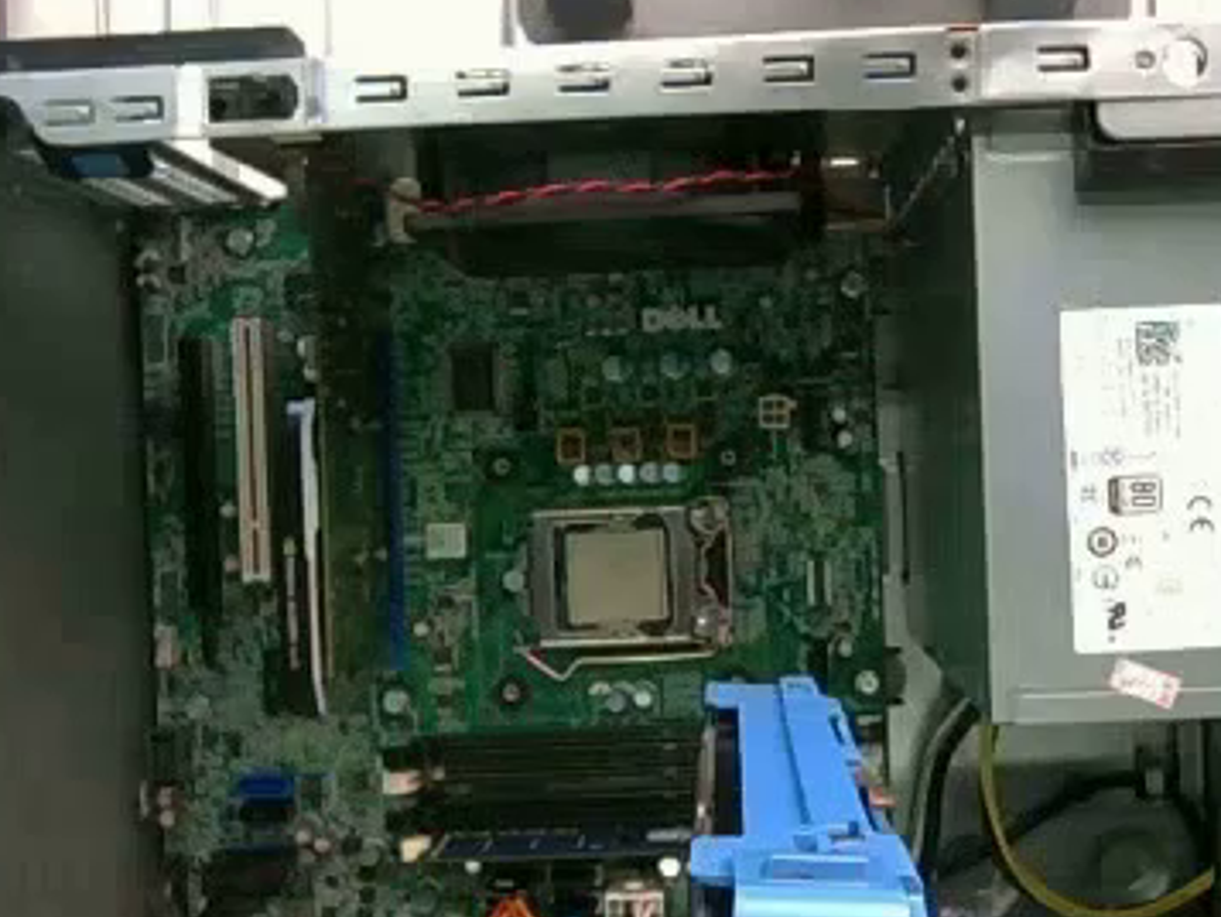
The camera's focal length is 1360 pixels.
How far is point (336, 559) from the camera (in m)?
0.394
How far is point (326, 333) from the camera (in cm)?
39.2
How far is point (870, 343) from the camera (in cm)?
44.9
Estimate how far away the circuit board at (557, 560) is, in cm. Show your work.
True size ≈ 24.1 cm
Edges: (155, 574), (879, 550)
Size in the image = √((879 − 155)² + (574 − 550)²) = 724 px
Distance from the camera = focal length × true size ÷ size in the image = 1360 × 24.1 ÷ 724 = 45.3 cm
